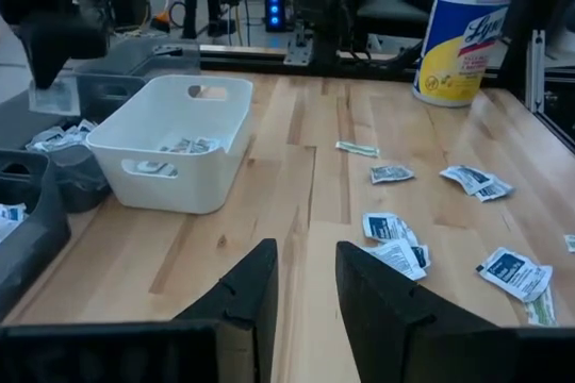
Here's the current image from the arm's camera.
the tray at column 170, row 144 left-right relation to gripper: left
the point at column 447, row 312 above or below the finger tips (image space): below
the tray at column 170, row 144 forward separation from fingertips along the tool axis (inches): 15.7
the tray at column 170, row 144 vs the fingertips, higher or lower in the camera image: higher
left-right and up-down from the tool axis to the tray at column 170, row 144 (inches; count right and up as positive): -6.6, -1.8
